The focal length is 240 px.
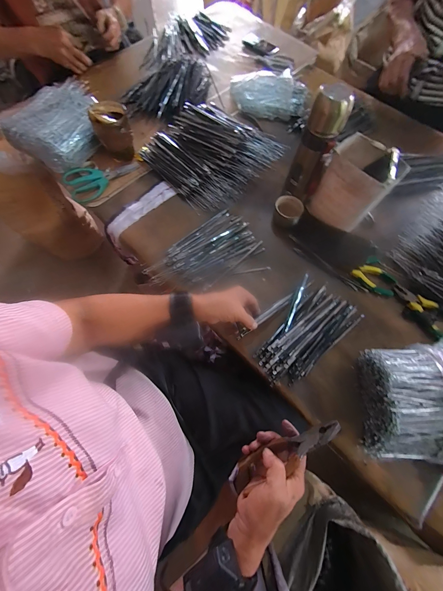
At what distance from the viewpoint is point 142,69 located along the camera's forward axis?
79.4 cm

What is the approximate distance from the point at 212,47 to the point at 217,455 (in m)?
1.246

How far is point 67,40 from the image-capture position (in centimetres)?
68.1

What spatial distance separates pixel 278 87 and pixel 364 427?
0.874 meters

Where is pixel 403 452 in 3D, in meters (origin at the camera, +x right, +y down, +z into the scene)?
(0.291, 0.251, 0.377)

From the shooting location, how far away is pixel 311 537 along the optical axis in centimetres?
43.5

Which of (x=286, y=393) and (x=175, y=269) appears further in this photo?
(x=175, y=269)

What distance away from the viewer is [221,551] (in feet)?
0.821

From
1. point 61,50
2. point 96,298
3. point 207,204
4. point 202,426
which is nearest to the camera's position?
point 96,298

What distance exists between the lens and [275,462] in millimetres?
299

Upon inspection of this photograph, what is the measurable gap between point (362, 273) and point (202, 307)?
14.81 inches

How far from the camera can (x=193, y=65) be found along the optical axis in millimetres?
726

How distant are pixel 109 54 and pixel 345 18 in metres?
1.004

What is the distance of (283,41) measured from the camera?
89.7cm

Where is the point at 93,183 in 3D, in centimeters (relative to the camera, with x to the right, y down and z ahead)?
(-32.6, -28.4, 60.0)

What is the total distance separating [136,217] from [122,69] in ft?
1.980

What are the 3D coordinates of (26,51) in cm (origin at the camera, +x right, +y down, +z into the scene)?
(-58.9, -73.6, 71.1)

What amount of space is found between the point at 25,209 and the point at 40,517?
3.671 ft

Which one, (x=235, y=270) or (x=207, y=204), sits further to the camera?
(x=207, y=204)

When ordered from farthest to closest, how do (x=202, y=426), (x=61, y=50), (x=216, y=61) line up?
(x=216, y=61) > (x=61, y=50) > (x=202, y=426)

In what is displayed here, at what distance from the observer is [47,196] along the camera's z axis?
91.5cm

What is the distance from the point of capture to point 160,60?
0.805 m

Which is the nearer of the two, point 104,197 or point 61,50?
point 104,197
